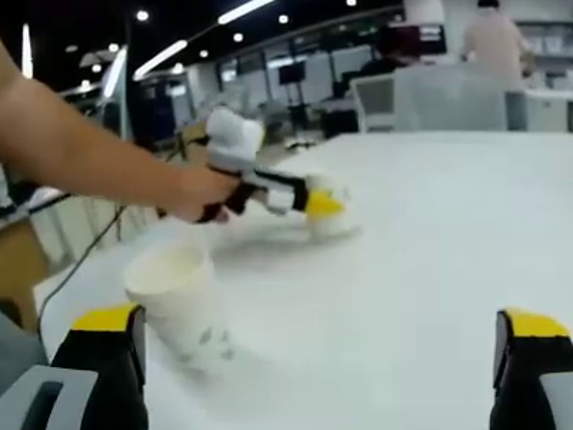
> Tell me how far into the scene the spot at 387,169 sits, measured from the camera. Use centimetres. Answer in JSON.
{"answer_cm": 69.0}
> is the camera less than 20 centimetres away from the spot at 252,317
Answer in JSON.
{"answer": false}
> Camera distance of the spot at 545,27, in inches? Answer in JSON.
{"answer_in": 101.3}
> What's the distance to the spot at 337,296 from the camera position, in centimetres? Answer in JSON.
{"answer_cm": 31.7}
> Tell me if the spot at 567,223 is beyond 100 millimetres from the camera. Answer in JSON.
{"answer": true}
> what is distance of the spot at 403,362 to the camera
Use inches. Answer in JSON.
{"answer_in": 8.4}
